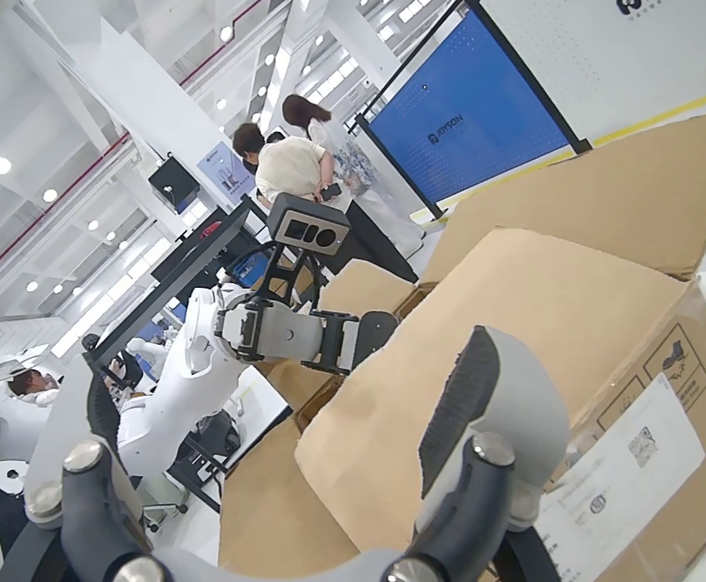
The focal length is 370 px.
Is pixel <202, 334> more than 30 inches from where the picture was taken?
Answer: No.
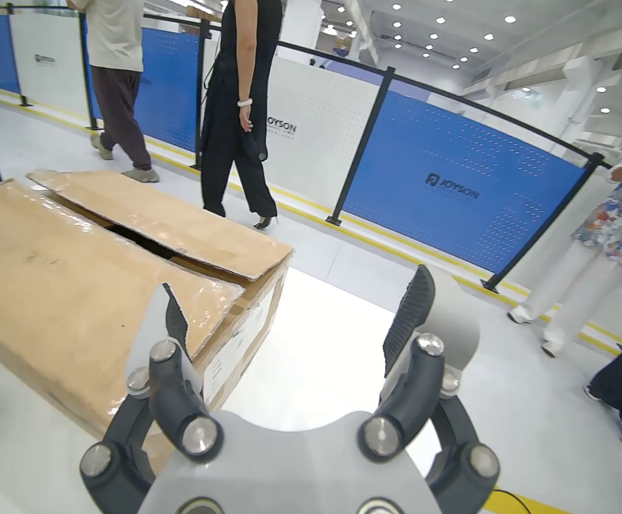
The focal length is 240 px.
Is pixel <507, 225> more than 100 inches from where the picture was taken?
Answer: No.
